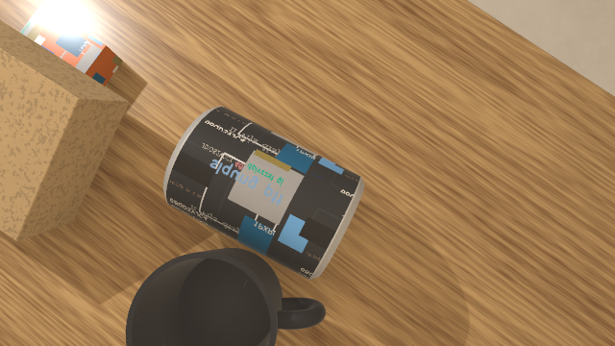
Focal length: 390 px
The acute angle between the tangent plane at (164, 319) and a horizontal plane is 89 degrees.
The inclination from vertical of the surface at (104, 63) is 0 degrees.
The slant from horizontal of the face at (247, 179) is 0 degrees.
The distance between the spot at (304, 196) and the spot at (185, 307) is 0.132 m.
